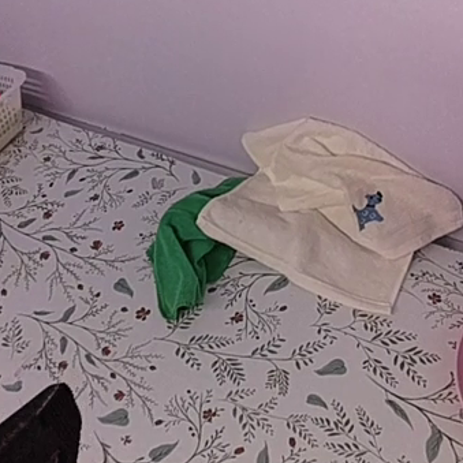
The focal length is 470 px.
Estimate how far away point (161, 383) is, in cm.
43.5
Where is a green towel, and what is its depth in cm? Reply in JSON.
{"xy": [187, 253], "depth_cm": 51.8}
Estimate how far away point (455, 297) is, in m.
0.488
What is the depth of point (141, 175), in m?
0.657
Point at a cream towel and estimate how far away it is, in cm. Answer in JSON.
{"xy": [335, 212], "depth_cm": 54.3}
